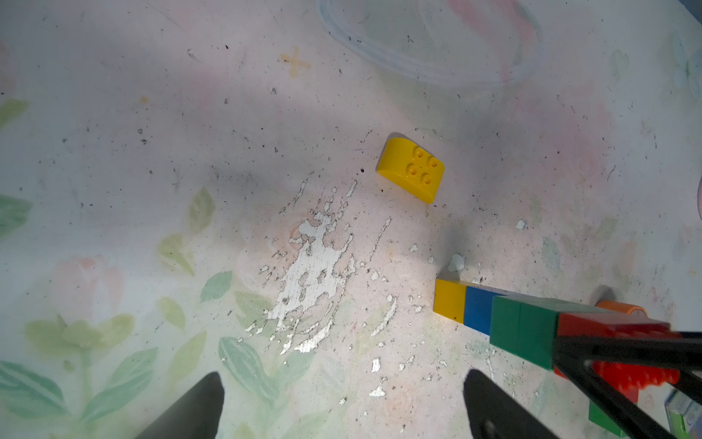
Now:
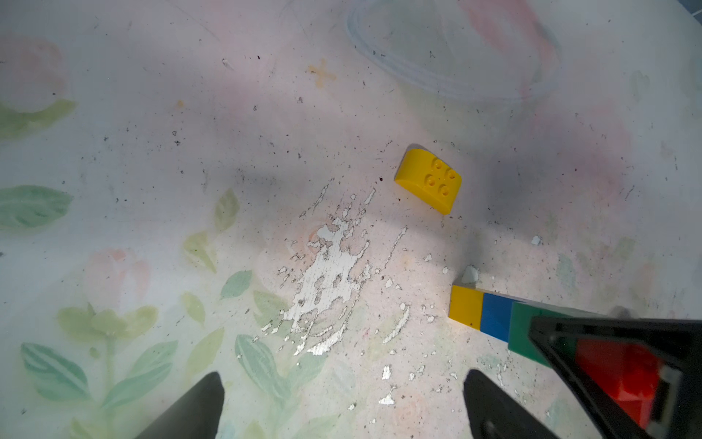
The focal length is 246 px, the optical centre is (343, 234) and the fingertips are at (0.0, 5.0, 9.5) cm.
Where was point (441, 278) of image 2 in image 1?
[427, 267]
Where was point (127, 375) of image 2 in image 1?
[106, 386]
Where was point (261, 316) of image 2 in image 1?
[244, 317]
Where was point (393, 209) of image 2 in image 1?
[376, 201]
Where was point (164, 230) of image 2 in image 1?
[136, 234]
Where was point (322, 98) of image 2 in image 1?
[297, 88]
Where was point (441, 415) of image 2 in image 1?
[432, 402]
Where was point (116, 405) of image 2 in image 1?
[96, 417]
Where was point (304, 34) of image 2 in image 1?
[274, 21]
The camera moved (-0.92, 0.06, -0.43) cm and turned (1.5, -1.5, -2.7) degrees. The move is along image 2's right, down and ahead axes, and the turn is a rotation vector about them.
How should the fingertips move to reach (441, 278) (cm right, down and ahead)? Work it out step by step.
Same point in image 1: (427, 267)
Lens distortion: small
Without the rotation = (427, 267) rotated by (-1.5, 1.5, 2.7) degrees = (433, 278)
Disparity in x = 433 − 441 = -8 px, too small to triangulate
Depth by eye ≈ 24.4 cm
Right of the camera ≈ 9.7 cm
Down from the camera ≈ 4.0 cm
From the fingertips = (right, down, depth) − fingertips = (9.7, 4.0, 24.4) − (0.0, 5.0, 9.5) = (9.7, -1.0, 14.9) cm
Between the fingers? no
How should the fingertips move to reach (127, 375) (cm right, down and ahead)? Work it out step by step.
Same point in image 1: (106, 386)
Lens distortion: small
Without the rotation = (106, 386) rotated by (-1.5, 1.5, 2.7) degrees = (108, 380)
Disparity in x = 108 − 127 = -19 px
Pixels from centre = 108 − 343 = -235 px
Depth = (focal length × move right − pixels from centre × move ahead) / disparity = (246 × (-0.92) − (-235) × (-0.43)) / (-19) = (-226.32 − 101.05) / (-19) = -327.37 / (-19) = 17.2 cm
Right of the camera ≈ -15.1 cm
Down from the camera ≈ 9.2 cm
From the fingertips = (right, down, depth) − fingertips = (-15.1, 9.2, 17.2) − (0.0, 5.0, 9.5) = (-15.1, 4.2, 7.7) cm
Between the fingers? no
